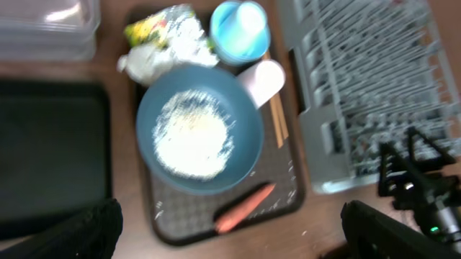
<question>In which direction and by how much should the end effector translate sideways to align with the black tray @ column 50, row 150? Roughly is fine. Write numbers in words.</question>
<answer>Two hundred forty-three millimetres left</answer>
<question>In which direction and by how much should the end effector translate sideways to align with the big bowl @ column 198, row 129? Roughly is fine. Write numbers in words.</question>
<answer>Fifty-eight millimetres left</answer>
<question>Is the gripper going to be short of the big bowl even after moving 600 millimetres in the direction it points?</question>
<answer>No</answer>
<question>Along the approach direction, how far is the black tray past the fingertips? Roughly is fine. Write numbers in words.</question>
<answer>One hundred ninety-three millimetres</answer>
